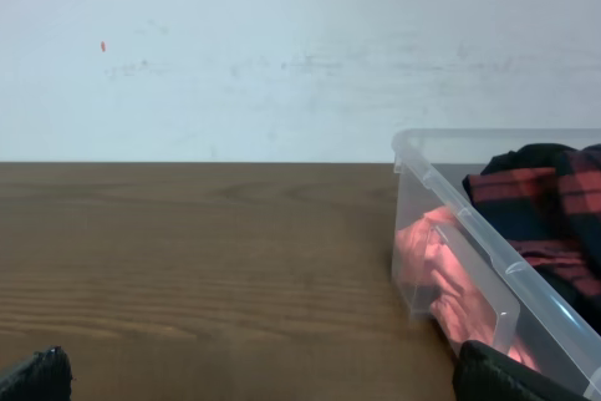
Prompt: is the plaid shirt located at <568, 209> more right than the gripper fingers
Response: yes

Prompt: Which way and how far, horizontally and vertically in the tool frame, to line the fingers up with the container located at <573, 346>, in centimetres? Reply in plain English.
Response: The sideways and vertical offset from the gripper's axis to the container located at <573, 346> is 12.2 centimetres to the right and 3.7 centimetres down.

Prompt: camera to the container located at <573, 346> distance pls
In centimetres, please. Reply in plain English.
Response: The image puts the container located at <573, 346> at a depth of 15.2 centimetres.

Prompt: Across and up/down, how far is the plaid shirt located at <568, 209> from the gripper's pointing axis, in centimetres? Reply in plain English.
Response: To center the plaid shirt located at <568, 209> on the tool axis, the gripper moves 19.0 centimetres to the right and 2.8 centimetres down.

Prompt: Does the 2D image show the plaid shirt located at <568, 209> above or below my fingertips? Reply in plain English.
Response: The plaid shirt located at <568, 209> appears above the fingertips in the 2D image.

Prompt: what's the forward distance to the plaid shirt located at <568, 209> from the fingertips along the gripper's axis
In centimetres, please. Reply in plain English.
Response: Ignoring sideways offset, the plaid shirt located at <568, 209> is ahead of the fingertips along the gripper's pointing direction by 15.1 centimetres.

